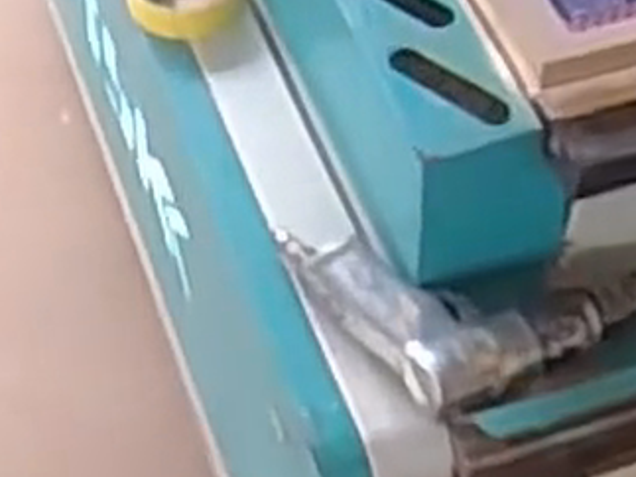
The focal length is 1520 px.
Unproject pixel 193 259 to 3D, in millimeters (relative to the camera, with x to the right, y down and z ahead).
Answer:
(-86, 14, 1051)

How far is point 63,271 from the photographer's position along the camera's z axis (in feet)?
6.086

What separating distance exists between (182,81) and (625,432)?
37.5cm

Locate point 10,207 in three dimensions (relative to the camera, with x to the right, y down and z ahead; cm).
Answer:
(-38.2, -3.8, 189.4)

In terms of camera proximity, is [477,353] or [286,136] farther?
[286,136]

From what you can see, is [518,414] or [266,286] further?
[266,286]

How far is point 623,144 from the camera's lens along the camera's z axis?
32.70 inches

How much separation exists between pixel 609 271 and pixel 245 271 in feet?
0.736

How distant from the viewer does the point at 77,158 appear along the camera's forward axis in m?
1.932

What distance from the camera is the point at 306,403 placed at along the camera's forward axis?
0.890m

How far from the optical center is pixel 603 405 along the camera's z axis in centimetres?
90.8

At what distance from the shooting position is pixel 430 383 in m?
0.847

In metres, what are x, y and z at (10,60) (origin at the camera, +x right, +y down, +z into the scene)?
(-0.407, -0.236, 2.013)

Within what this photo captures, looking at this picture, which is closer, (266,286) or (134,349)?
(266,286)

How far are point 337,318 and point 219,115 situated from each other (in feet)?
0.624

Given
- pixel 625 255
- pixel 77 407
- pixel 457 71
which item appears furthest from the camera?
pixel 77 407

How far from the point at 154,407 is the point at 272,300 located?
2.821 feet

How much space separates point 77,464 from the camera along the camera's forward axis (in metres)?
1.735

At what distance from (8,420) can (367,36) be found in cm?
103.4

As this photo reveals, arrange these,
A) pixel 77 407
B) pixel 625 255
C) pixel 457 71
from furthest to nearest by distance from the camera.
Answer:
pixel 77 407, pixel 625 255, pixel 457 71

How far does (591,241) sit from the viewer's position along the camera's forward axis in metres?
0.927

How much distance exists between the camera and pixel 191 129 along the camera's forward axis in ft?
3.367

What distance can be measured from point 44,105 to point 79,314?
31.0 cm
